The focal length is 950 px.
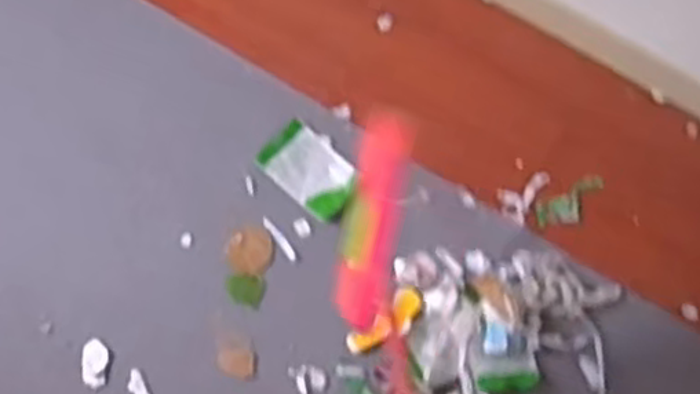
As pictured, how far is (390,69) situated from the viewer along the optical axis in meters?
1.78

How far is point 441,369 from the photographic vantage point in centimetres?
158.1

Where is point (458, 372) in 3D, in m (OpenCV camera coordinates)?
(0.179, 0.293, 1.582)

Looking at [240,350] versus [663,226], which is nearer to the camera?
[240,350]

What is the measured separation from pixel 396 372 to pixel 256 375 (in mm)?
231

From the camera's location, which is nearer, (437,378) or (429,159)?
(437,378)

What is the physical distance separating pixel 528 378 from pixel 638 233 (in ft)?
1.16

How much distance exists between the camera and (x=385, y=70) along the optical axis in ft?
5.86

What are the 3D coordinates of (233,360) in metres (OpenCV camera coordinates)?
(-0.194, 0.272, 1.557)

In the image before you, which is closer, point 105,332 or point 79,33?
point 105,332

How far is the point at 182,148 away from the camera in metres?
1.65

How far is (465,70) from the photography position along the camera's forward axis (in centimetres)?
175.8

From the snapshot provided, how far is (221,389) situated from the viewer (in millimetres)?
1543

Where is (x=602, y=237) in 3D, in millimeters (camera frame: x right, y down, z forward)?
(450, 74, 1732)

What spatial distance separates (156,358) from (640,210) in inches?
35.14

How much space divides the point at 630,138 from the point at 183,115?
79.8 centimetres

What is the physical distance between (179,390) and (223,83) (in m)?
0.55

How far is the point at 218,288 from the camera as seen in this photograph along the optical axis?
158.9cm

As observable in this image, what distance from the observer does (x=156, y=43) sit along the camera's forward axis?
1.72 metres

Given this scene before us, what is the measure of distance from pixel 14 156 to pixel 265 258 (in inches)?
18.55

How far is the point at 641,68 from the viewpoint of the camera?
5.874ft
